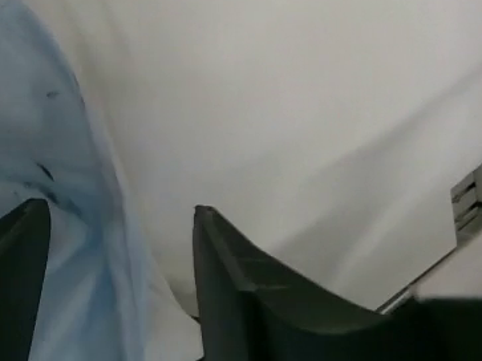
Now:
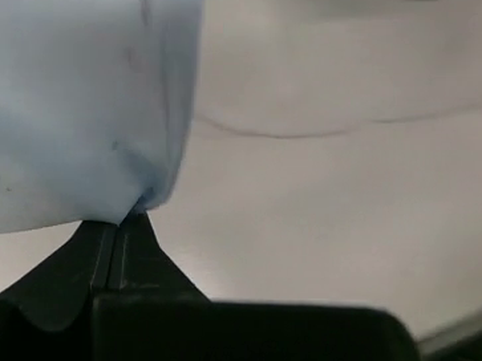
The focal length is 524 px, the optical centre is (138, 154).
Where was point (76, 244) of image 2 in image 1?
on the gripper
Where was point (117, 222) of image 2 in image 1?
on the gripper
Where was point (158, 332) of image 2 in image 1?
on the gripper
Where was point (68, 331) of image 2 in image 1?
on the gripper
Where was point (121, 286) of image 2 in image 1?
on the gripper
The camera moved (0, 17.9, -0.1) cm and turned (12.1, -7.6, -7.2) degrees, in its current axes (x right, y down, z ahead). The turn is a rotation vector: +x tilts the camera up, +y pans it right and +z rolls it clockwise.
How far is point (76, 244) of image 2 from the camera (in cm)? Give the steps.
In image 1: it moves with the camera, so can't triangulate
Depth ≈ 10.8 cm
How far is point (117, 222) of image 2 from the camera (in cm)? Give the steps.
In image 1: it moves with the camera, so can't triangulate
Depth ≈ 12.4 cm
